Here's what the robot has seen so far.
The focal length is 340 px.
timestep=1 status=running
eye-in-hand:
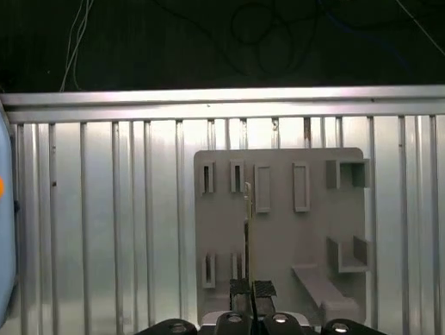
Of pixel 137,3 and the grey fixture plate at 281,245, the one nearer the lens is the grey fixture plate at 281,245.
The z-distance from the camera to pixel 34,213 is 0.427 meters.
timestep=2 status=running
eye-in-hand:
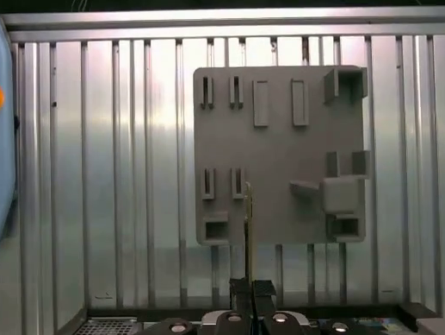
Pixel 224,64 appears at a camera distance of 0.427 meters.
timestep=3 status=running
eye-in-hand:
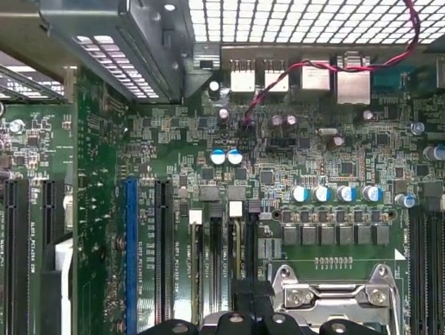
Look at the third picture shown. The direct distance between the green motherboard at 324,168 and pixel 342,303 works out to 0.075 meters.
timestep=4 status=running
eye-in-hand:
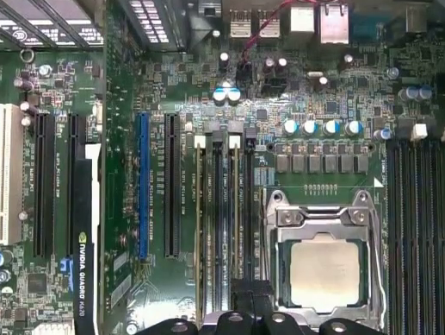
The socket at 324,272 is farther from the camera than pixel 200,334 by 0.105 meters.
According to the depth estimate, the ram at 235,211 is 0.219 meters from the camera.
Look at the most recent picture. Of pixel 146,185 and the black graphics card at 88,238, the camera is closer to the black graphics card at 88,238.
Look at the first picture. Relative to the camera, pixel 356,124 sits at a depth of 0.423 meters.
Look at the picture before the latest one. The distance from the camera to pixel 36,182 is 0.193 meters.
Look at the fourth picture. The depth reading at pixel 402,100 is 0.223 meters.
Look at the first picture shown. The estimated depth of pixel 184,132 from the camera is 0.426 meters.
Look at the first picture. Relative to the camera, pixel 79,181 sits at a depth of 0.426 meters.
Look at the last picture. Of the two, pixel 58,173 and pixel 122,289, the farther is pixel 58,173.
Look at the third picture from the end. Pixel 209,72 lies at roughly 0.419 meters from the camera.
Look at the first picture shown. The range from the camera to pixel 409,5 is 1.237 meters.
